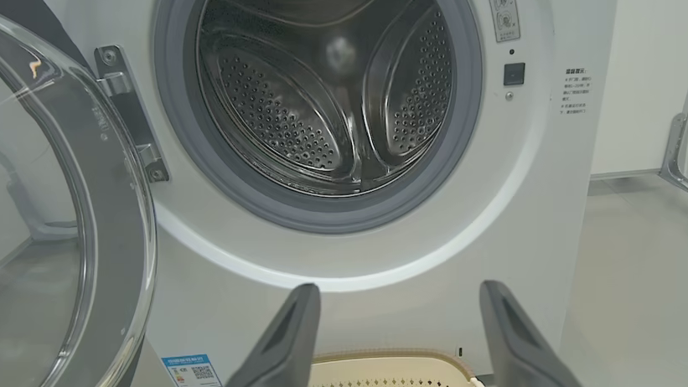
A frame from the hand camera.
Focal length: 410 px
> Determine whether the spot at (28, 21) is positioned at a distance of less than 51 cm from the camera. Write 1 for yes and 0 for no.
1
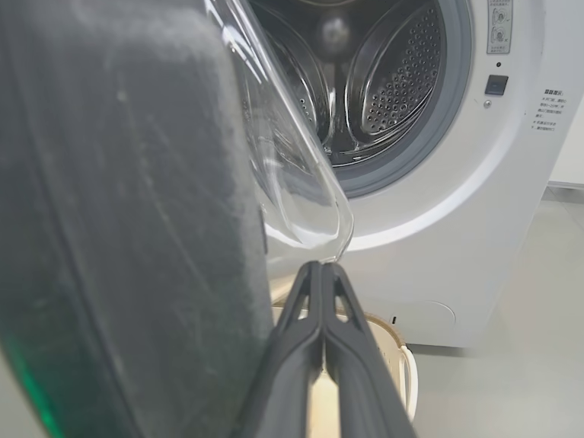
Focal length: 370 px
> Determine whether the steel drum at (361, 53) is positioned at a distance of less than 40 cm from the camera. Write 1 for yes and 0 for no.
0
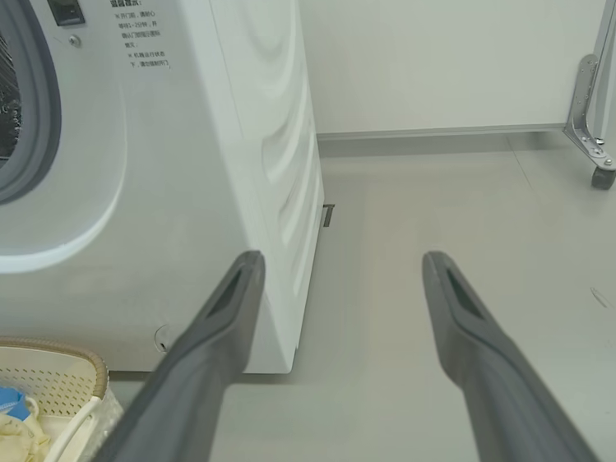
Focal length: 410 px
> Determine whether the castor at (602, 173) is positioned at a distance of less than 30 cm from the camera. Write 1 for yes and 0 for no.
0
